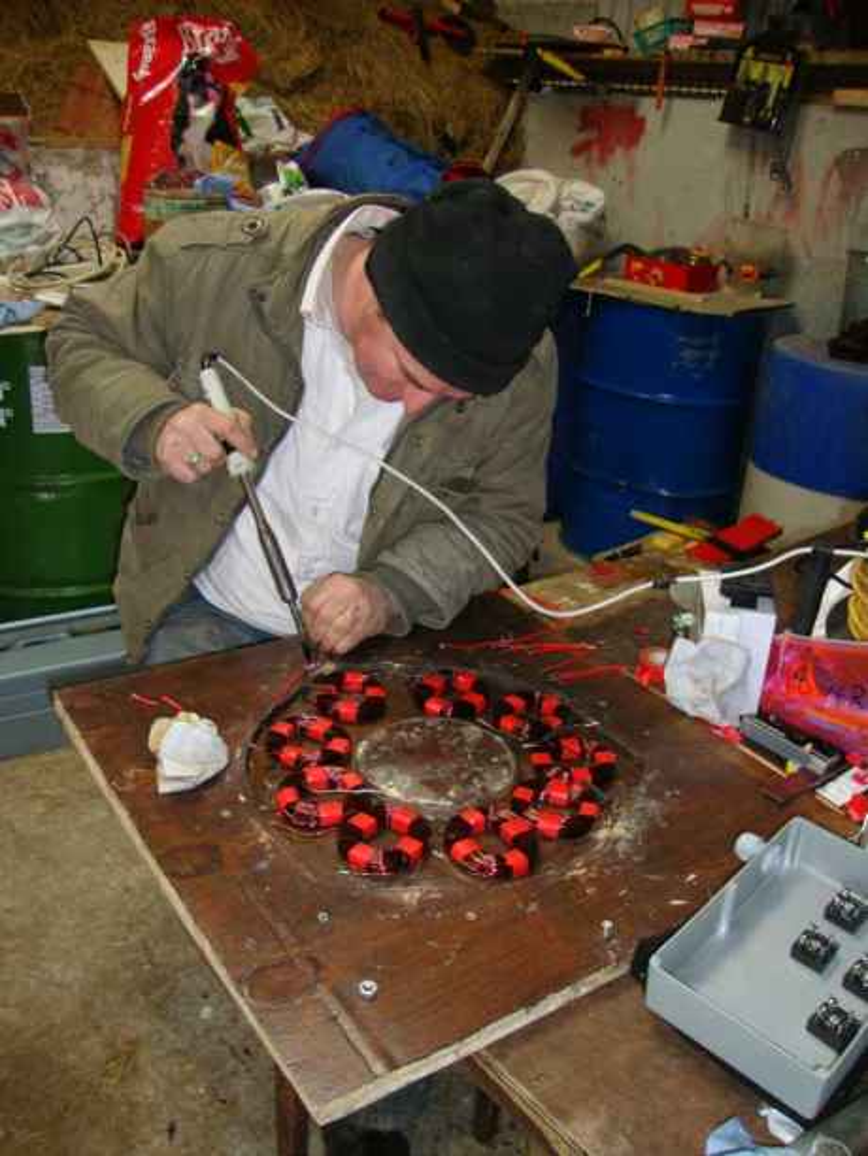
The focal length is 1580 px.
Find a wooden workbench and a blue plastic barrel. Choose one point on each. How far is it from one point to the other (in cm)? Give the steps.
Wooden workbench: at (436, 913), depth: about 173.5 cm
Blue plastic barrel: at (648, 415), depth: about 359.7 cm
Offset across the image: about 88.2 cm
Depth offset = 359.7 - 173.5 = 186.2 cm
Straight-line distance = sqrt(offset across the image^2 + depth offset^2) = sqrt(88.2^2 + 186.2^2) = 206.0 cm
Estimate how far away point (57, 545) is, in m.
3.080
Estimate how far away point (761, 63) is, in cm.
351.3
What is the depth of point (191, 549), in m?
2.189
